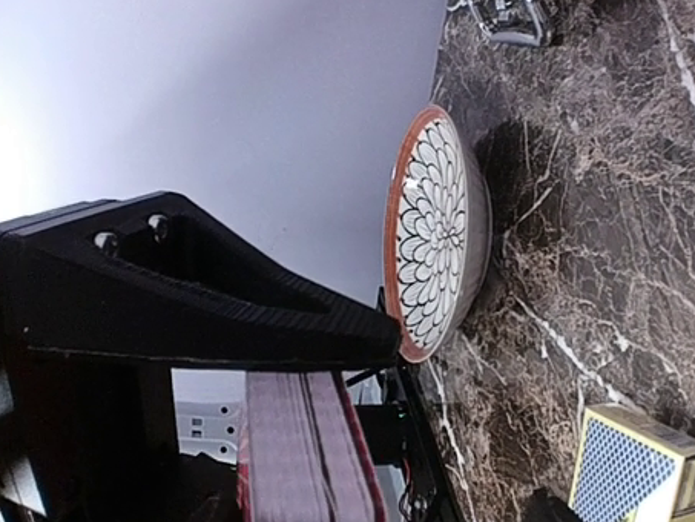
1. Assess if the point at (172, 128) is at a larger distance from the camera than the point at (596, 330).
Yep
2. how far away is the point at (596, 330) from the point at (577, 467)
2.7 inches
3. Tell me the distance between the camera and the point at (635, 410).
7.9 inches
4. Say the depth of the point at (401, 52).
20.9 inches
